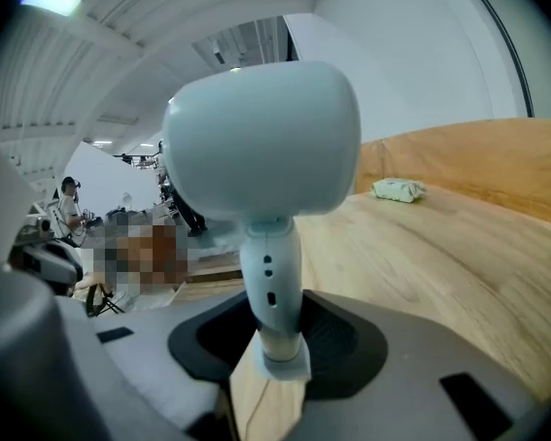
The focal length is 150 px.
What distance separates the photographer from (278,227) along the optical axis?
6.5cm

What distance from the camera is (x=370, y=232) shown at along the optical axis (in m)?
0.30

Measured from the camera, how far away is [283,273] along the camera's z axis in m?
0.07

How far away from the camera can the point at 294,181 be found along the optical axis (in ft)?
0.17

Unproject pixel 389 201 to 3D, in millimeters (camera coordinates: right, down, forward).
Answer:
(397, -66, 434)

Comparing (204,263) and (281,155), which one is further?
(204,263)

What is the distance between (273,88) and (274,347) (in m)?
0.15

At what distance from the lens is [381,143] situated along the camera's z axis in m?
0.78

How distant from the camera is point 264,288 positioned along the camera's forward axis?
69 mm

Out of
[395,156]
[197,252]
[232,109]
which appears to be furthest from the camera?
[197,252]

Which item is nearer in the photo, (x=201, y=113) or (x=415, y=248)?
(x=201, y=113)

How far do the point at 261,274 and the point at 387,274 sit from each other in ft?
0.70

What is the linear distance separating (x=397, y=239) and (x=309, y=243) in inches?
7.47

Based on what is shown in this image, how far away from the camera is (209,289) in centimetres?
125.9

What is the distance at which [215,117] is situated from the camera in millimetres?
43

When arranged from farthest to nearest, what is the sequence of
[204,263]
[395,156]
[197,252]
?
[197,252], [204,263], [395,156]

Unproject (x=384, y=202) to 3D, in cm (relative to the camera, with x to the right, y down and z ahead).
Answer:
(37.8, -6.2, 43.8)

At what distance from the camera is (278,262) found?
0.215ft

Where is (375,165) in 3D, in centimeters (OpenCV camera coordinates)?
(72.1, -39.7, 89.8)

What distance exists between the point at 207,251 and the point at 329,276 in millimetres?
1861

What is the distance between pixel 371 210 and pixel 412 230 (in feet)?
0.55

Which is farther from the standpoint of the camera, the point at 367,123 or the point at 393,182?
the point at 367,123

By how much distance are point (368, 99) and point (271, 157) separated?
1.34 meters
